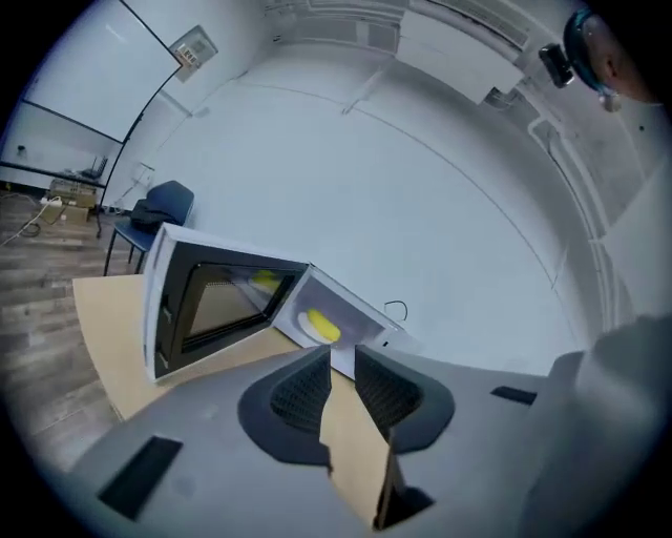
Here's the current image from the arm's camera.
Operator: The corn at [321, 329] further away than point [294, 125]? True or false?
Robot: False
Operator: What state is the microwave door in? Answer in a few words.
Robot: Wide open
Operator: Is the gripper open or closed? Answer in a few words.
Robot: Partly open
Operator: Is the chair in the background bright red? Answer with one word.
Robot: No
